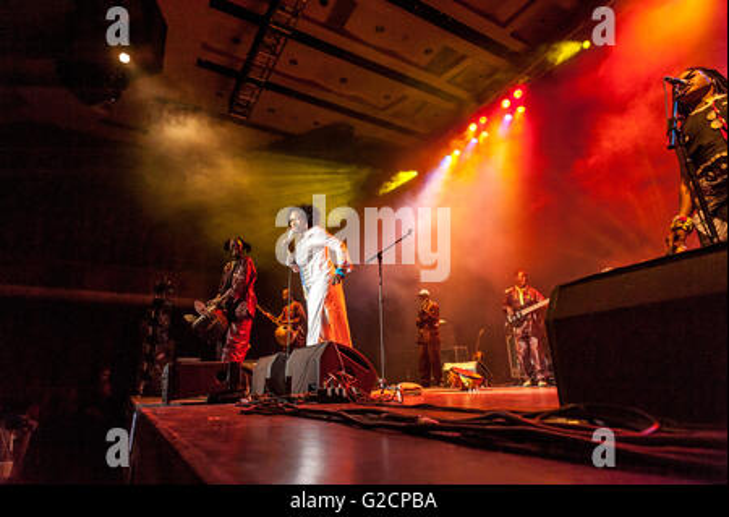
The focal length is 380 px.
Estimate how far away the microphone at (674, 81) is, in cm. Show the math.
Opposite edges: (663, 79), (686, 83)
Real size across the line of sight ≈ 16.2 cm
Size in the image = √((686 - 663)² + (83 - 79)²) = 23 px
Depth = focal length × real size / size in the image = 380 × 16.2 / 23 = 267.7 cm
